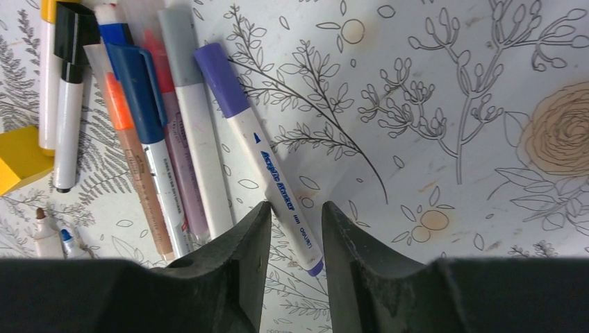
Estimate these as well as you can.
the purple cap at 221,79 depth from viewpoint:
12.7 centimeters
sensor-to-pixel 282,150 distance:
14.4 centimeters
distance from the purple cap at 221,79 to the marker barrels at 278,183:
5.5 centimeters
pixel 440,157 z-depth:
13.1 centimeters
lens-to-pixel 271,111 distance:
13.7 centimeters
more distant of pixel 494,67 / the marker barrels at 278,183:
The marker barrels at 278,183
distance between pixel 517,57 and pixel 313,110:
8.0 centimeters
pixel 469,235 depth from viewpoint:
14.4 centimeters
